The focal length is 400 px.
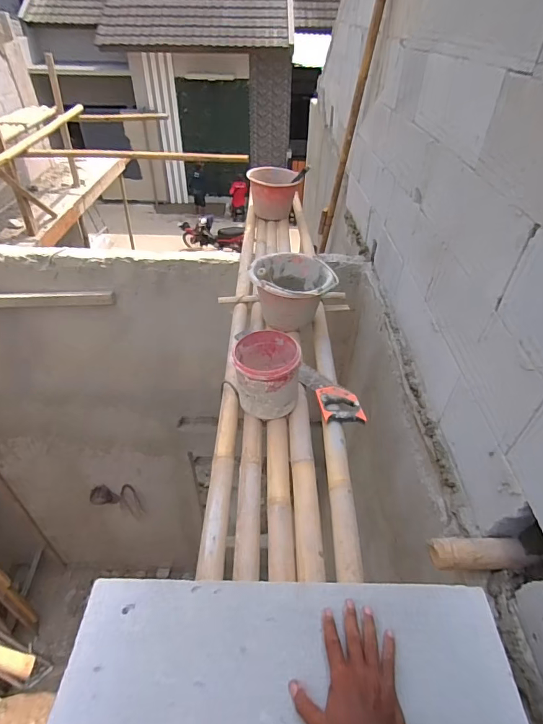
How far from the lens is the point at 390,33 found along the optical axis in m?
1.920

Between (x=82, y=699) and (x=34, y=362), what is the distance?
7.355 feet

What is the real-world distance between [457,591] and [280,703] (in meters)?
0.300

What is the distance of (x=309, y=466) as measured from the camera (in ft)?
3.450

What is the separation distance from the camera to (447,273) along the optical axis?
3.674 ft

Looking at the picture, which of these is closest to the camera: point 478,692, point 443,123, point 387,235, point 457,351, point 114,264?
point 478,692

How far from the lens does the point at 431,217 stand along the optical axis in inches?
48.76

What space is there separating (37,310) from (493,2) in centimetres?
219.5

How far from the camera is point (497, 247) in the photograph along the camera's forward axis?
0.872 m

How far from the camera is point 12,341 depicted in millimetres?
2285

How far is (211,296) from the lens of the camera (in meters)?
2.053

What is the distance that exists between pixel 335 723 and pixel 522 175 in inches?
37.27

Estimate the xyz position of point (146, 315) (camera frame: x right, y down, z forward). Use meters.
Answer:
(-0.662, -0.248, 2.145)

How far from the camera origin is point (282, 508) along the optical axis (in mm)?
968

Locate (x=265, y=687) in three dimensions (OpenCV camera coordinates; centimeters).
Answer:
(-0.8, 42.7, 53.1)

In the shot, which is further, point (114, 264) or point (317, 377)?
point (114, 264)

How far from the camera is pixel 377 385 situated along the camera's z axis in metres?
1.645

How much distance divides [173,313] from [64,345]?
0.687 m

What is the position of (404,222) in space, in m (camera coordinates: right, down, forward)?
(0.480, -0.505, 1.462)

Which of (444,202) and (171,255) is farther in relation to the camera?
(171,255)

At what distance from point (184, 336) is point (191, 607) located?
1755 mm

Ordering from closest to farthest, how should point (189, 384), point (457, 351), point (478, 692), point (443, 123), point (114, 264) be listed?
point (478, 692), point (457, 351), point (443, 123), point (114, 264), point (189, 384)

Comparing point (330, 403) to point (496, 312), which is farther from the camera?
point (330, 403)
